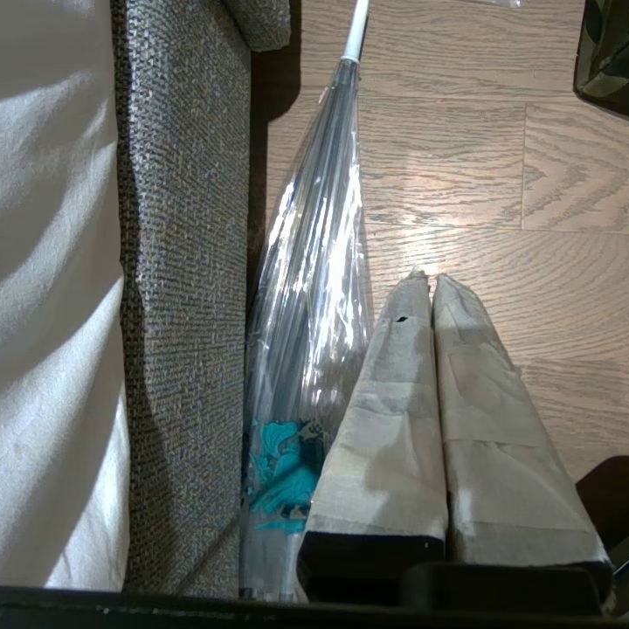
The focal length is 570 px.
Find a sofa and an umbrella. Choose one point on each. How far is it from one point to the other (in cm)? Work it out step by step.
Sofa: at (183, 263), depth: about 32.4 cm
Umbrella: at (313, 288), depth: about 54.1 cm
Gap across the image: about 5.1 cm
Depth gap = 54.1 - 32.4 = 21.7 cm
Straight-line distance = sqrt(gap across the image^2 + depth gap^2) = sqrt(5.1^2 + 21.7^2) = 22.3 cm
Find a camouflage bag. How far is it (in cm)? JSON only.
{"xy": [627, 62], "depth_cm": 49.4}
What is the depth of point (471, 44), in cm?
58.6
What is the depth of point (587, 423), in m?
0.588
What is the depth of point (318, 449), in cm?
49.5
